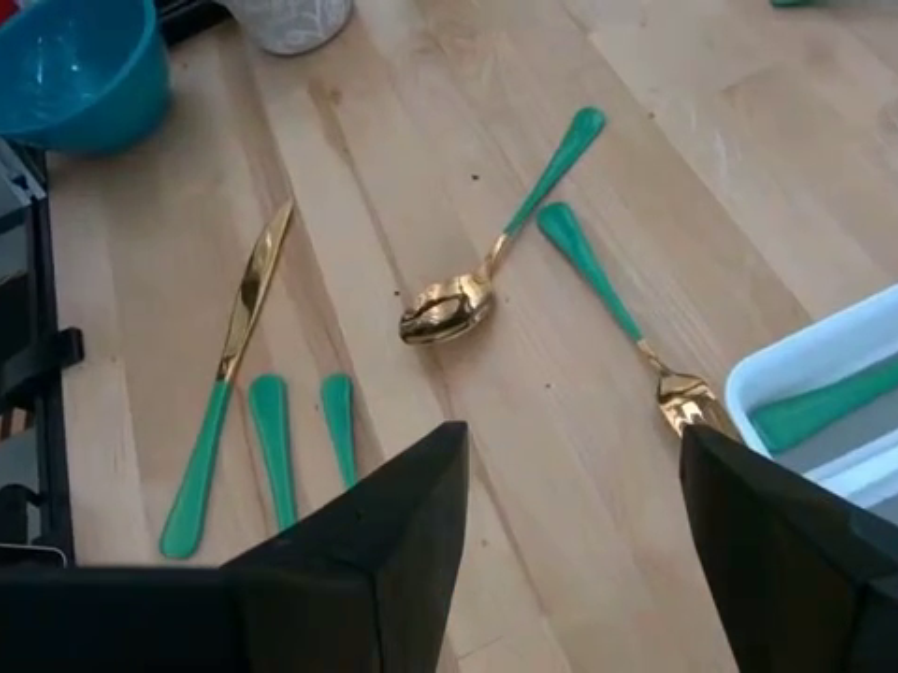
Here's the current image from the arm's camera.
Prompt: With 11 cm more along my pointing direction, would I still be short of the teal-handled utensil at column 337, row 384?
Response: Yes

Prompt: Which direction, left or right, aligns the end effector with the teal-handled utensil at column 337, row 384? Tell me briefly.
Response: Left, no doubt.

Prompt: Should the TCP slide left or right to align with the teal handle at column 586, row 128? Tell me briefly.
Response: Right, that's it.

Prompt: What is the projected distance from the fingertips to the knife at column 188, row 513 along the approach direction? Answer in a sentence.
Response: That'd be 18 cm.

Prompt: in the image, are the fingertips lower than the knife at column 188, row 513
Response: No.

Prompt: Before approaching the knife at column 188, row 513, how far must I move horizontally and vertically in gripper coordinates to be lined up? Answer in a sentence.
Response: The alignment correction needed for the knife at column 188, row 513 in the gripper frame is 19 cm left and 15 cm down.

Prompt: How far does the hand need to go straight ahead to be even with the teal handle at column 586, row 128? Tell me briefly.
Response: 33 cm along the approach axis.

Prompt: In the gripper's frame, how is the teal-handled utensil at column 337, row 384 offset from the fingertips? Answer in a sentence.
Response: It's 12 cm left, 9 cm down and 22 cm forward.

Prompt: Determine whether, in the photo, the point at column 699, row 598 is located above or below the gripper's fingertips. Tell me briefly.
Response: The point at column 699, row 598 appears below the gripper's fingertips in the photo.

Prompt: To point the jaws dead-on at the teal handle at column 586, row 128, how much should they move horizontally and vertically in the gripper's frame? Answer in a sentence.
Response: To line the gripper up with the teal handle at column 586, row 128 in its own frame, it should move 3 cm right and 5 cm up.

